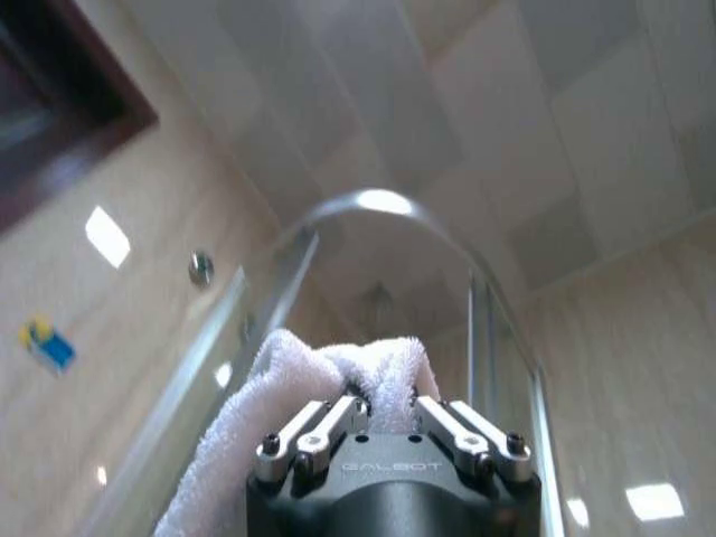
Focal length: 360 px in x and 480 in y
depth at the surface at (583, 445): 42.3 in
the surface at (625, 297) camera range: 50.2 in
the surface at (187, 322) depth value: 48.0 in
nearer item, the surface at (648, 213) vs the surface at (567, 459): The surface at (567, 459)
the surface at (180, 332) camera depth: 46.9 in
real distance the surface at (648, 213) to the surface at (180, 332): 65.8 in
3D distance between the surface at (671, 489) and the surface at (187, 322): 56.1 in
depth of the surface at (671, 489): 34.9 in
